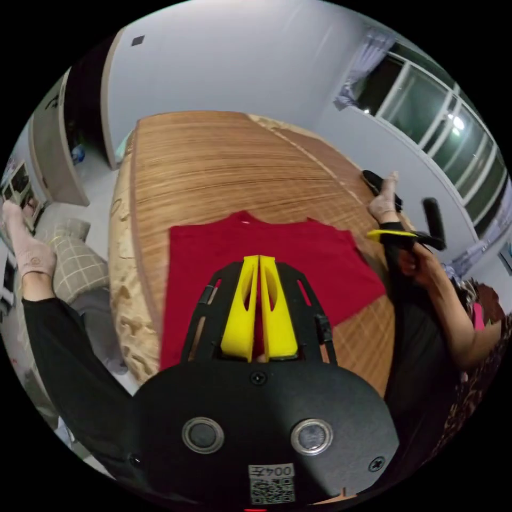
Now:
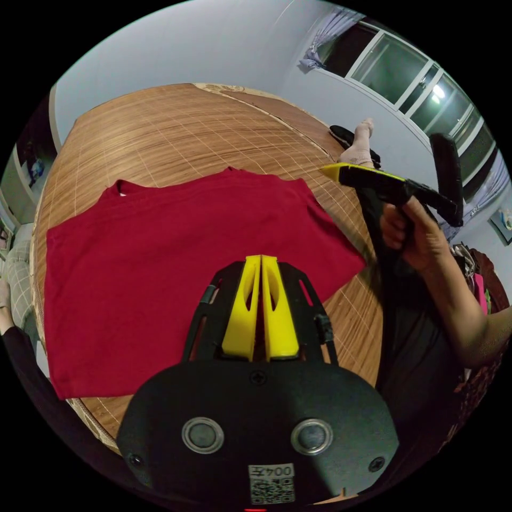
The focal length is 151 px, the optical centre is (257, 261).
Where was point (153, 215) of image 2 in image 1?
[269, 242]
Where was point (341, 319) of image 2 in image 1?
[368, 322]
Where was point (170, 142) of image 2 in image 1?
[258, 182]
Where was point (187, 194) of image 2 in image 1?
[287, 232]
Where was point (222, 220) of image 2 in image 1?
[309, 253]
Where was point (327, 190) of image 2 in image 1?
[361, 236]
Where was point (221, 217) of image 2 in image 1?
[308, 251]
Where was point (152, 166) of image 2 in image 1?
[253, 202]
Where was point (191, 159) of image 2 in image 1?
[278, 203]
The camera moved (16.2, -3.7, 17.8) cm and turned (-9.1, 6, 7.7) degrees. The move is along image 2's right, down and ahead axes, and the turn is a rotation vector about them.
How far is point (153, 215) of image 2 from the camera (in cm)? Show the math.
Match in image 1: (269, 242)
Lens distortion: too large to triangulate
Depth by eye ≈ 22.0 cm
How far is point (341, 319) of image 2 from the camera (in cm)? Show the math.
Match in image 1: (368, 322)
Lens distortion: too large to triangulate
Depth by eye ≈ 27.9 cm
